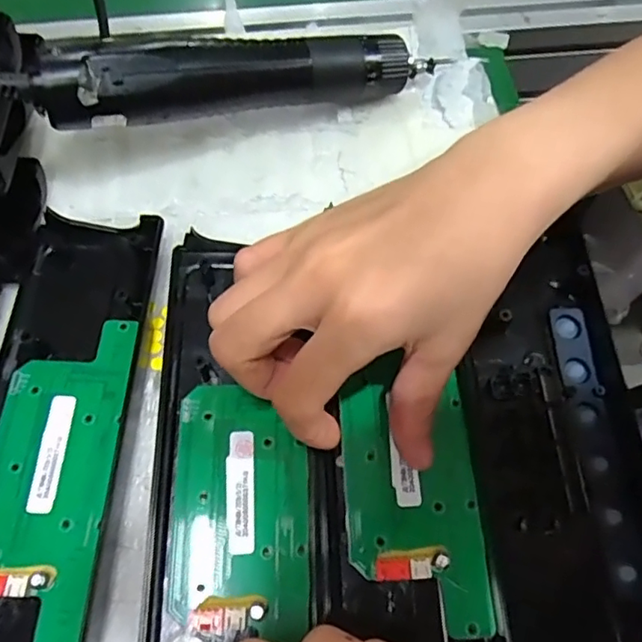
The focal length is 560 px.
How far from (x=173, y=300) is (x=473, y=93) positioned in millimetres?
223

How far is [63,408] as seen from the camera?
0.814ft

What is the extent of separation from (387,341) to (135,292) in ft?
0.492

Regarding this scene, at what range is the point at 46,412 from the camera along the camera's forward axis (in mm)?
248

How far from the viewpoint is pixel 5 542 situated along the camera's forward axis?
22.4cm

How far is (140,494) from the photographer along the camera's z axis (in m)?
0.244

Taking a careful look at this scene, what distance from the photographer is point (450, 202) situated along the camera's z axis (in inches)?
8.15

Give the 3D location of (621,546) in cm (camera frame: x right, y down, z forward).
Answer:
(12.5, 9.4, 23.4)

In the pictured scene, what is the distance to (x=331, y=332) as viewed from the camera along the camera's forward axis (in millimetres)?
192

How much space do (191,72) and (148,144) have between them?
62 millimetres

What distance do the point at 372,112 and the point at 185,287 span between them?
0.512 ft

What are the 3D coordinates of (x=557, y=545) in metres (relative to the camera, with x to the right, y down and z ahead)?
(0.100, 0.095, 0.238)

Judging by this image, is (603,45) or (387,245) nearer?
(387,245)

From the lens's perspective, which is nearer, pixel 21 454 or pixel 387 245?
pixel 387 245

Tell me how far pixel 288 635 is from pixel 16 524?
0.117 meters

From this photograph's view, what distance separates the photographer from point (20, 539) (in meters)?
0.225

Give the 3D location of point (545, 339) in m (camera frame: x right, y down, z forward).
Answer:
(0.109, 0.009, 0.275)

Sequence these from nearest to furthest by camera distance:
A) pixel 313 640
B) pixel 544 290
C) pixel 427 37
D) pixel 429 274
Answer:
pixel 313 640 → pixel 429 274 → pixel 544 290 → pixel 427 37

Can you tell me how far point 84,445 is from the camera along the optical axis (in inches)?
9.57

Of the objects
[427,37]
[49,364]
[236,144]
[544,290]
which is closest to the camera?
[49,364]

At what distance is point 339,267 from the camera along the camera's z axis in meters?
0.196

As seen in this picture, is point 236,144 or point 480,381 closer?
point 480,381

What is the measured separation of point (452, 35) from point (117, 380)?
0.302m
